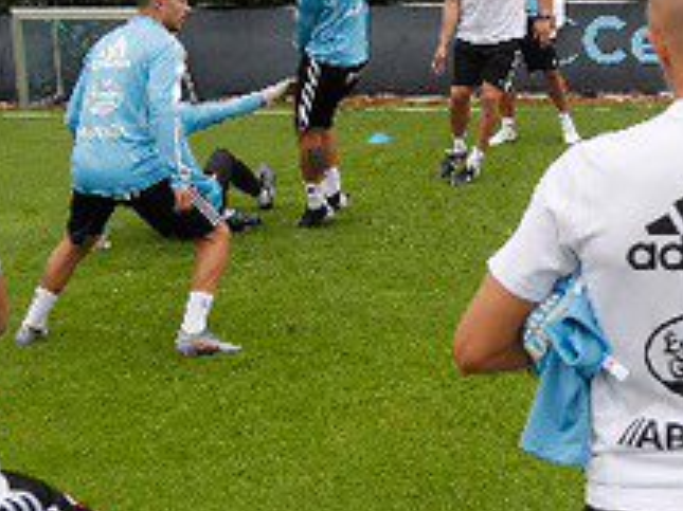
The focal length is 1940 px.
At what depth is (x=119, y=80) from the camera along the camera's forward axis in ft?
33.4

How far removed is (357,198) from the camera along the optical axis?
46.7ft

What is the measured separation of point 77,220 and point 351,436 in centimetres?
244

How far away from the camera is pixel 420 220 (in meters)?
13.3

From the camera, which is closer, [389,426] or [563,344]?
[563,344]

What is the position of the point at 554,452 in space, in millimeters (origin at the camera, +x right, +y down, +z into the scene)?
(414, 386, 3777)

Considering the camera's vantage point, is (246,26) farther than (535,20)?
Yes

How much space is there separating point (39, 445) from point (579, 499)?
8.51 ft

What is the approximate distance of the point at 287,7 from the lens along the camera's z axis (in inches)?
790

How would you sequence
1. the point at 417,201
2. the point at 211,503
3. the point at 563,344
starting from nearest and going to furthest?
1. the point at 563,344
2. the point at 211,503
3. the point at 417,201

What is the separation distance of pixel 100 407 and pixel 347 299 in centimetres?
222

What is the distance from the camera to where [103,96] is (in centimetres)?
1019

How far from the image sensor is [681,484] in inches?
143

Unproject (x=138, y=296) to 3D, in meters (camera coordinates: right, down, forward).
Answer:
(-1.17, 0.24, 11.61)

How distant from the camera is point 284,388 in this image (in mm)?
9491

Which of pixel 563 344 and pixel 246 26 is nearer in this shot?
pixel 563 344

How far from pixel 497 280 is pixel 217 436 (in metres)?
5.21

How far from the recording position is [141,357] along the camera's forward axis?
33.8 feet

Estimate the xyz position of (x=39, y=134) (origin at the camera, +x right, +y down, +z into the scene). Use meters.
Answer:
(-2.68, -1.08, 18.12)

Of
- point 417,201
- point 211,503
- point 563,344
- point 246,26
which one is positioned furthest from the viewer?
point 246,26

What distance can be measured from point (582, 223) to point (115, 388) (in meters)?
6.30

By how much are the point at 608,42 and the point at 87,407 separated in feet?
36.0

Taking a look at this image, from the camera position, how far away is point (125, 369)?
10.1m
